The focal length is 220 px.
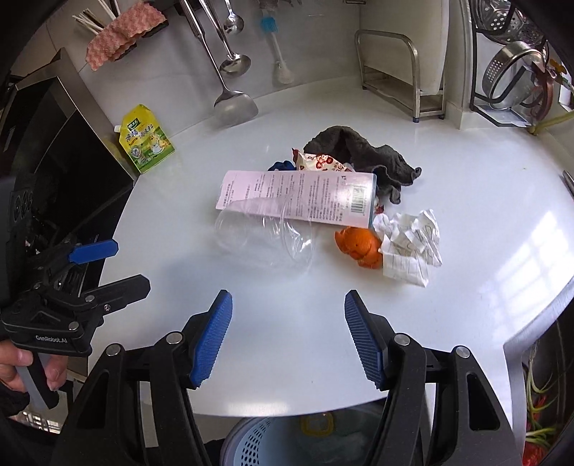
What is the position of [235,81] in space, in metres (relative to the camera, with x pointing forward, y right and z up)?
(0.399, -0.124, 0.378)

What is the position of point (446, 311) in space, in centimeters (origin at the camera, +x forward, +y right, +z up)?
(15.6, 14.3, -6.1)

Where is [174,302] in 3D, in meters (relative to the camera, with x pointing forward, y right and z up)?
(0.242, -0.142, -0.072)

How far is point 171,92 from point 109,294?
52.2cm

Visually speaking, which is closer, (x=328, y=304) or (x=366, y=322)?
(x=366, y=322)

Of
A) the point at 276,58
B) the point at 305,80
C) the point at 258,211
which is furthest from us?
the point at 305,80

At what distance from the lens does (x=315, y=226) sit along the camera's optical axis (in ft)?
0.80

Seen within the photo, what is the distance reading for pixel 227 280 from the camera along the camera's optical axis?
0.24 meters

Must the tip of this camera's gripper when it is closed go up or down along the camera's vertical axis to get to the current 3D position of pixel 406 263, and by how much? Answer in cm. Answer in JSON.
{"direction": "up", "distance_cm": 2.1}

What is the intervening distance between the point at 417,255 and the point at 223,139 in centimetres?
45.4

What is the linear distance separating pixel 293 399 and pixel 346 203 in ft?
0.61

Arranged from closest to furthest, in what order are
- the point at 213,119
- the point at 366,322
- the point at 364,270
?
the point at 366,322, the point at 364,270, the point at 213,119

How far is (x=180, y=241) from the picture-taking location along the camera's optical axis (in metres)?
0.30

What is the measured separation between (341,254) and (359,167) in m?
0.11

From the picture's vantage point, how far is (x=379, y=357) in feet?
0.22

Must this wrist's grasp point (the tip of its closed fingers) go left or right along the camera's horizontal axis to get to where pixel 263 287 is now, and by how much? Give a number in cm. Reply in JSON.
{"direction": "left", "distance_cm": 2.6}

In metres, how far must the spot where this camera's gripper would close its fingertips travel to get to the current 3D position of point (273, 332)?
0.08

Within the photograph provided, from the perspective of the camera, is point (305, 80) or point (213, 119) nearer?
point (305, 80)

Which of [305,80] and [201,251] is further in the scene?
[305,80]

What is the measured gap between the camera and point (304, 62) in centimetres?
38.2

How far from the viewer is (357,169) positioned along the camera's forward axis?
0.24 metres

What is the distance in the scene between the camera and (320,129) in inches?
14.01

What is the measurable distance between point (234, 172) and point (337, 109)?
0.946 ft

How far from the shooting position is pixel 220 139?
0.45 meters

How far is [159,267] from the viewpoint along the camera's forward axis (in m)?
0.28

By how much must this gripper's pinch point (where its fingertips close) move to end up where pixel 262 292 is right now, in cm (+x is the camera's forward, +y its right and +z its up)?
(8.9, -2.8, -1.2)

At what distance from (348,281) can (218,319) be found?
5.41 inches
